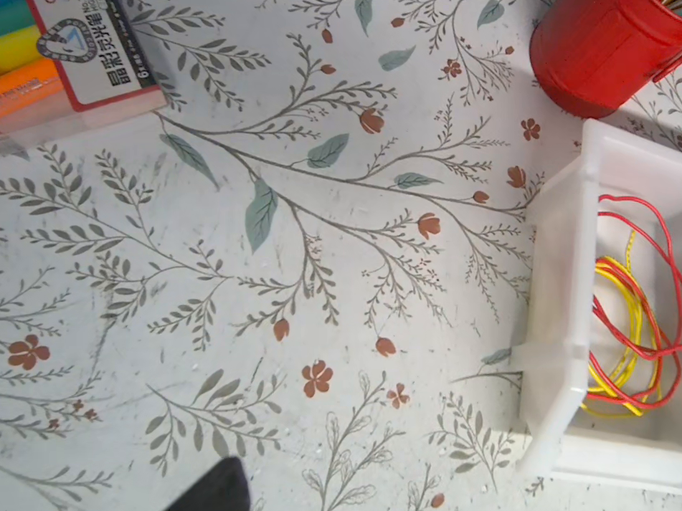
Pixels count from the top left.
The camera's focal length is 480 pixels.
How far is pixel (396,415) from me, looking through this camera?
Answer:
0.280 meters
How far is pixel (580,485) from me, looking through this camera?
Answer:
0.278 meters
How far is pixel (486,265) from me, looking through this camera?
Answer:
0.303 meters
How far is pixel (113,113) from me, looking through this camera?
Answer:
0.294 meters
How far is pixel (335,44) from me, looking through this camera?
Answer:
0.326 meters
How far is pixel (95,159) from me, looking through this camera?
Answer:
0.297 meters
